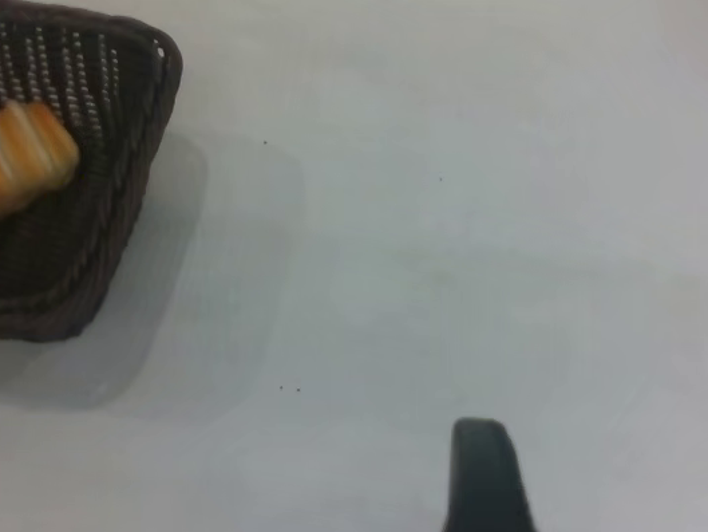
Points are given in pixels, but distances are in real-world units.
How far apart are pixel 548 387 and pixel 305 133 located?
23.5 centimetres

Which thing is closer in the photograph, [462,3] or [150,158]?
[150,158]

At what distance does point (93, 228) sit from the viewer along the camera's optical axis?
15.25 inches

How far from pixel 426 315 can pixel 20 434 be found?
23.8cm

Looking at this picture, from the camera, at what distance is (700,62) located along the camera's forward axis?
61.7 cm

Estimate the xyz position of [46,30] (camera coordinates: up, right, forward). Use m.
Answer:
(0.137, -0.179, 0.475)

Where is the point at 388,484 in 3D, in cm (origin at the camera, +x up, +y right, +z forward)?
(-11.7, 1.9, 43.5)

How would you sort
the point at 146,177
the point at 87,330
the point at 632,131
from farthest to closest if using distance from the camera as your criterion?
the point at 632,131, the point at 87,330, the point at 146,177

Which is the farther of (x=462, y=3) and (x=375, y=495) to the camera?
(x=462, y=3)

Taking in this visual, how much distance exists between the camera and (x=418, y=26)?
62.1 centimetres

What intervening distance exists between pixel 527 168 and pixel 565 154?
0.097 feet

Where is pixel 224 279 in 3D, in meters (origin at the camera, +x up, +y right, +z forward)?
(-0.008, -0.080, 0.497)

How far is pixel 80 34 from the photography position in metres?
0.475

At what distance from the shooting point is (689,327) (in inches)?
19.55

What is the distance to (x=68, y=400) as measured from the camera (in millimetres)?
450

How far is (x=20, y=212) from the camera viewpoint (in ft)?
1.629

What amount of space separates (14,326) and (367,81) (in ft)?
1.050

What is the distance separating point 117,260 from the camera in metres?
0.407

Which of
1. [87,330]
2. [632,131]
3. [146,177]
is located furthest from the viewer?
[632,131]

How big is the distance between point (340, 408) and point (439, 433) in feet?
0.186

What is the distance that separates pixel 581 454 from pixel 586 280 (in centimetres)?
11.4

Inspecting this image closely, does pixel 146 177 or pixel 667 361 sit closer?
pixel 146 177

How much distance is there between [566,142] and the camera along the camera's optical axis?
0.569 m
